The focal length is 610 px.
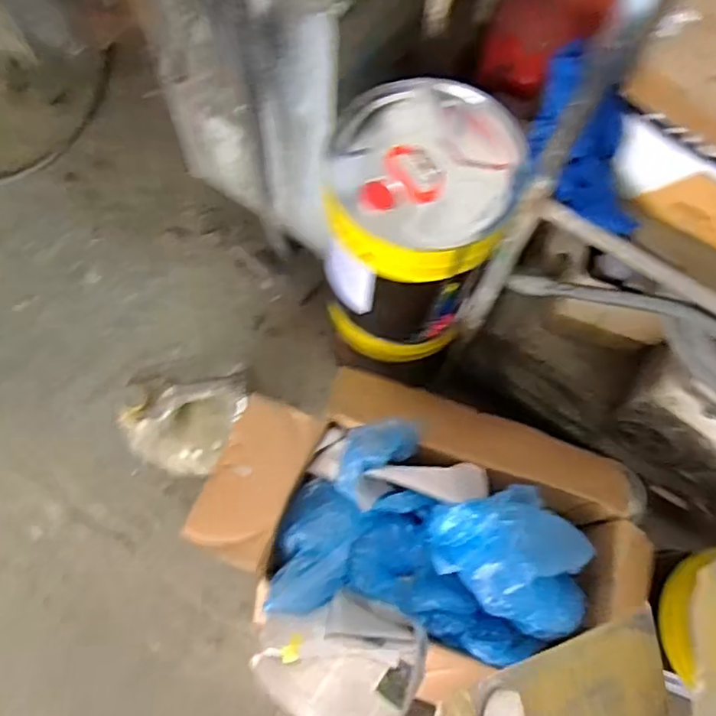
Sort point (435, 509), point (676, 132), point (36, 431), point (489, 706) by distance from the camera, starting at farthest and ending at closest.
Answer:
point (36, 431), point (435, 509), point (676, 132), point (489, 706)

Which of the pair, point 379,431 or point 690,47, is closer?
point 690,47

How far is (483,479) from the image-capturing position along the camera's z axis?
1.01 m

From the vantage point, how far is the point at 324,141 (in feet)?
2.99

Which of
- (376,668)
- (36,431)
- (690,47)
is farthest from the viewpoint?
(36,431)

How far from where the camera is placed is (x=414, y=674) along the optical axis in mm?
867

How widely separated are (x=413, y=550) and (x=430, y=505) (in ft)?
0.31

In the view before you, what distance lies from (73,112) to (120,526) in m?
1.10

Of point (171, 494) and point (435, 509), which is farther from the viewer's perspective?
point (171, 494)

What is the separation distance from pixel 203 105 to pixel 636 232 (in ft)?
2.44

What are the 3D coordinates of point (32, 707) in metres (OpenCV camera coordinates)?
(-0.638, 0.686, 1.197)

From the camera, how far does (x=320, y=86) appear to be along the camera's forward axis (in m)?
0.83

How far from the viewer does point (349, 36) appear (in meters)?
0.77

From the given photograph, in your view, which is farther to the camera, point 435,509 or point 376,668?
point 435,509

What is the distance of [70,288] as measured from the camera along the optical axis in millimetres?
1491

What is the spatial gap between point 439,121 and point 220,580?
98.0 cm

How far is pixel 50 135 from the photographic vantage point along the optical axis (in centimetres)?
161.4

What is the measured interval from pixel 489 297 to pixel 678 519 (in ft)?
2.27

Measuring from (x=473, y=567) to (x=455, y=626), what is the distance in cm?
13.2

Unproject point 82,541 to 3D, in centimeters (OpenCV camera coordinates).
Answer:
(-61.1, 40.9, 135.7)

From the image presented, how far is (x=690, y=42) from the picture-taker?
57.0 cm

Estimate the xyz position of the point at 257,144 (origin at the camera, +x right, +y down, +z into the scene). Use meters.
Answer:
(-0.179, -0.378, 1.085)

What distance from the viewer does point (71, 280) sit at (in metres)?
1.49
